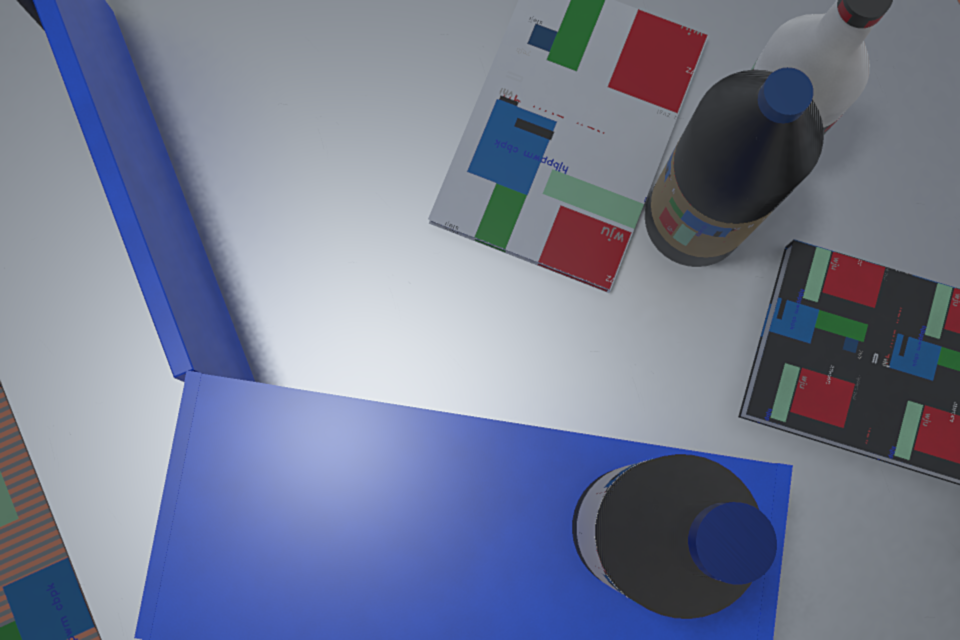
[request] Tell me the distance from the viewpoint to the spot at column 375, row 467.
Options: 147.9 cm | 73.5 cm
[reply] 73.5 cm
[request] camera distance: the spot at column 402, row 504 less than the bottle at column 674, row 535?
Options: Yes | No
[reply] No
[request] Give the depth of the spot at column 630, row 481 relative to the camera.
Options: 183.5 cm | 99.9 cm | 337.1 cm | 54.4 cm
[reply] 54.4 cm
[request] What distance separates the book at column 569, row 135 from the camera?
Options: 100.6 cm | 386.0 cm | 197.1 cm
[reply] 100.6 cm
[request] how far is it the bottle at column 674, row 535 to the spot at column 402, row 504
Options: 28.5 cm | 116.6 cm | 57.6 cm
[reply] 28.5 cm
